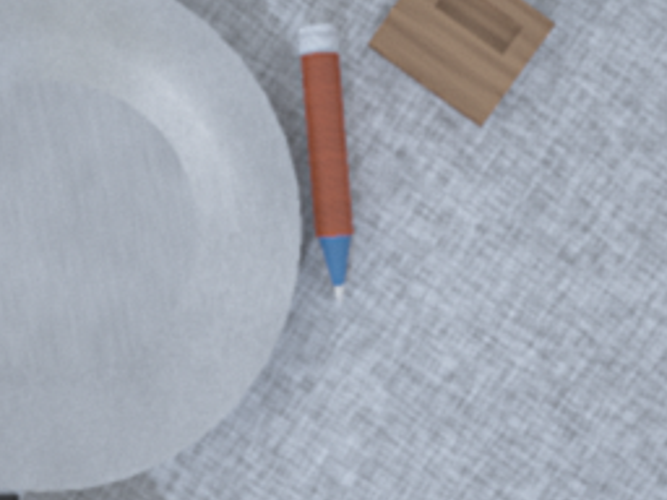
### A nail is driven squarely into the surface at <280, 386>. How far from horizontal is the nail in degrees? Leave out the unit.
90

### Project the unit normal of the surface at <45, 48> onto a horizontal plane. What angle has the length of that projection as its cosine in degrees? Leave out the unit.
71

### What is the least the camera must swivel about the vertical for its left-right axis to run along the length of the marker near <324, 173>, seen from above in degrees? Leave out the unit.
85

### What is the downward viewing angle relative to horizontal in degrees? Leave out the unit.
85

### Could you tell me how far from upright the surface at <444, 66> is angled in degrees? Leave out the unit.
90

